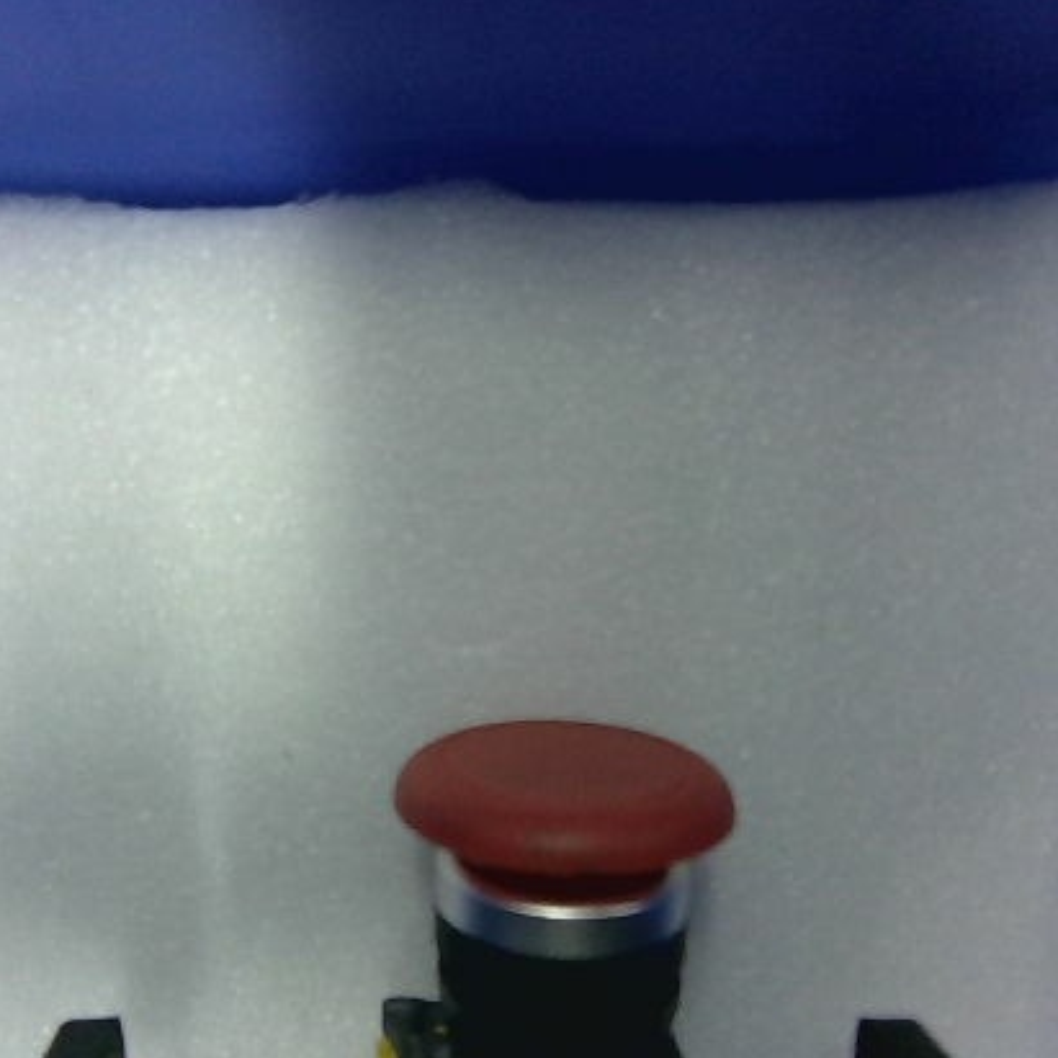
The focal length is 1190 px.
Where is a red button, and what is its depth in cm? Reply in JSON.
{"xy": [541, 804], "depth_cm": 14.7}
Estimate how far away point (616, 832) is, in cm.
14.4
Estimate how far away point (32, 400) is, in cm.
16.7
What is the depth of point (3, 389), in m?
0.17
